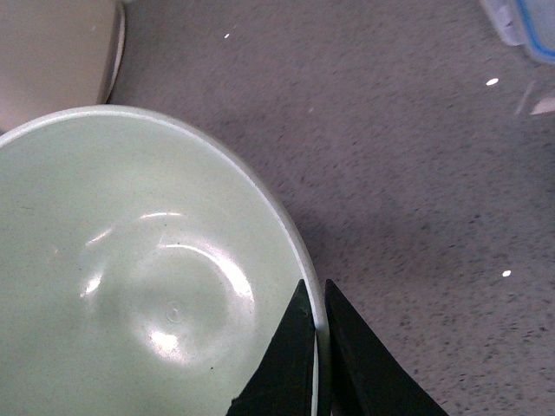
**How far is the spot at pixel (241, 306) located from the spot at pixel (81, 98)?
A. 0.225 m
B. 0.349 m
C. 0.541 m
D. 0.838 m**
B

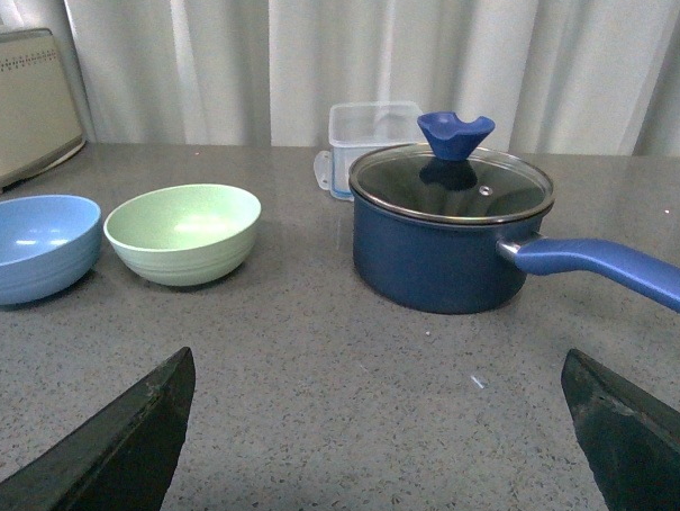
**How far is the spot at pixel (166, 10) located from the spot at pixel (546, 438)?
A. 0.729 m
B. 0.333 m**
A

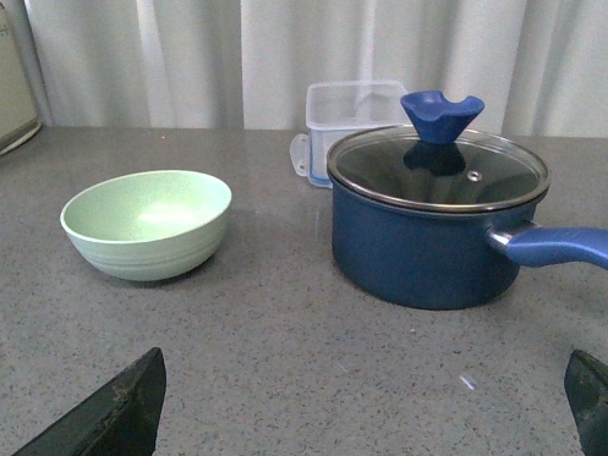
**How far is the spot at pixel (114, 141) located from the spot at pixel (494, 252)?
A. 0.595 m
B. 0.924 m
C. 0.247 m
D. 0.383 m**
A

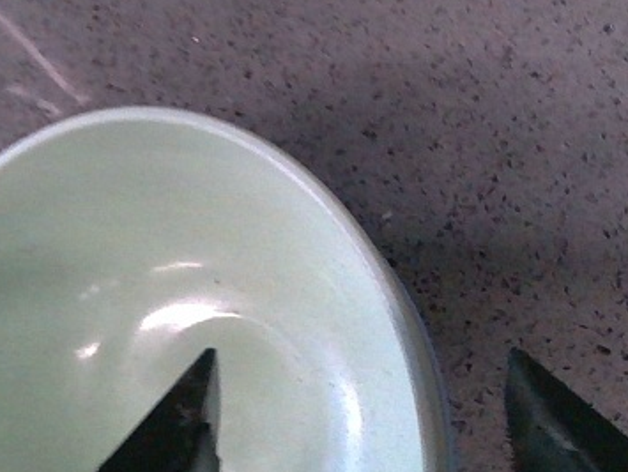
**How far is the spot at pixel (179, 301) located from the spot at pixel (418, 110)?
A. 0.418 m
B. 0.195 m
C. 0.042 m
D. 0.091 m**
D

